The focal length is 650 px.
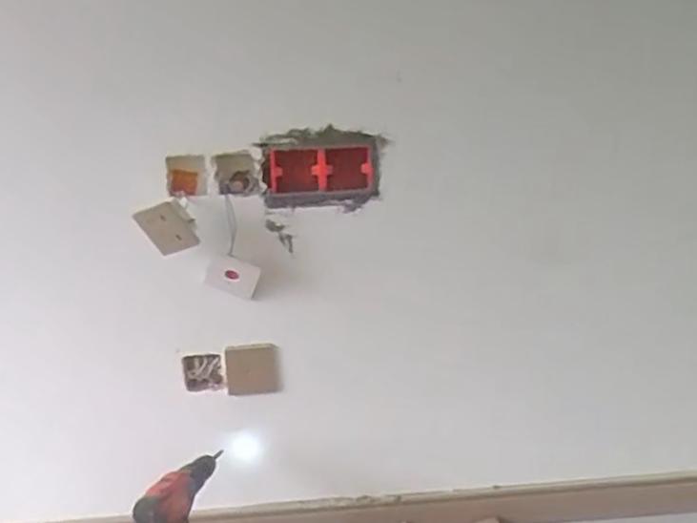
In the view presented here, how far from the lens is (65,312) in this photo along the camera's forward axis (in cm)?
119.5

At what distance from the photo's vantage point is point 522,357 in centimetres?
129.3

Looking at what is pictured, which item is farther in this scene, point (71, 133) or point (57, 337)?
point (57, 337)

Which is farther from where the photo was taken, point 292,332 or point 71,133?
point 292,332

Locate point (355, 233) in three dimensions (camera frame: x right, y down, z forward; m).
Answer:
(0.012, -0.049, 1.127)

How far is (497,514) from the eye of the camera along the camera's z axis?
3.928 feet

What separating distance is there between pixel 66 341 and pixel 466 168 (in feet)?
2.586

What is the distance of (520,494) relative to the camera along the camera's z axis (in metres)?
1.206

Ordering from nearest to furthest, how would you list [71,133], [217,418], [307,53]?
[307,53] → [71,133] → [217,418]

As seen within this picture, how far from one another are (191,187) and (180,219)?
13.0 centimetres

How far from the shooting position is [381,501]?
3.960 feet

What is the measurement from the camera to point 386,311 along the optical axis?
1.182m

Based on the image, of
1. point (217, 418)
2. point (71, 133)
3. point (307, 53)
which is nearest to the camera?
point (307, 53)

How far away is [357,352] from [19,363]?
62.1 cm

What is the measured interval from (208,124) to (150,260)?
27.4cm

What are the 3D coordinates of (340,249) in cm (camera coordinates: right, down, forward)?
(-1.3, -2.1, 113.9)

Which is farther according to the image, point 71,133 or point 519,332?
point 519,332

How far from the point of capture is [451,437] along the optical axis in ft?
4.118

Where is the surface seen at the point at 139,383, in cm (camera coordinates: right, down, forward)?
(-38.7, 22.6, 120.2)

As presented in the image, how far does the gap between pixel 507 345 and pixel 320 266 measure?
0.409 m

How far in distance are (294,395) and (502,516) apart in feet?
1.466

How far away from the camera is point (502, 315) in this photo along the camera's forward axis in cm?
124.4

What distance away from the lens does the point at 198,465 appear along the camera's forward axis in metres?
1.050
